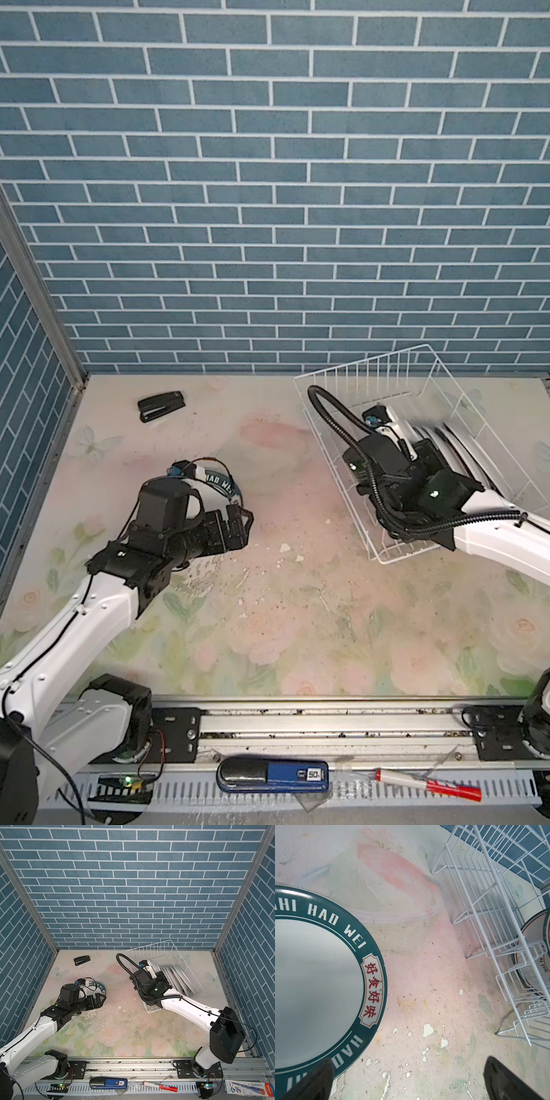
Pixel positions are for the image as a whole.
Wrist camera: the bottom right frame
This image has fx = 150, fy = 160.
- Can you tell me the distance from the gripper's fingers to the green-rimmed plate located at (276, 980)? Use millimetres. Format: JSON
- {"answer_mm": 147}
